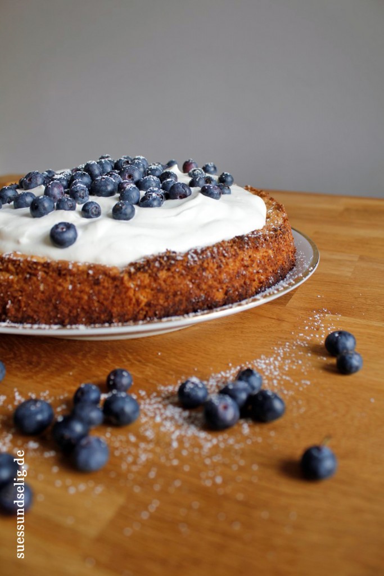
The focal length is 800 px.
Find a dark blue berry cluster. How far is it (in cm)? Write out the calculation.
Position in the image: (233, 400)
Endpoints: (178, 398), (284, 404)
Size in the image = sqrt((284 - 178)^2 + (404 - 398)^2) = 106 px
Real size: about 4.2 cm
Distance = focal length * real size / size in the image = 800 * 4.2 / 106 = 31.7 cm
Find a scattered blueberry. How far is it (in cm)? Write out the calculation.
Position in the image: (32, 415)
Endpoints: (14, 424), (52, 408)
Size in the image = sqrt((52 - 14)^2 + (424 - 408)^2) = 41 px
Real size: about 1.5 cm
Distance = focal length * real size / size in the image = 800 * 1.5 / 41 = 29.3 cm
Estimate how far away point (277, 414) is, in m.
0.313
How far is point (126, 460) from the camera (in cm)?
29.4
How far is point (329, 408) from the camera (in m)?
0.326
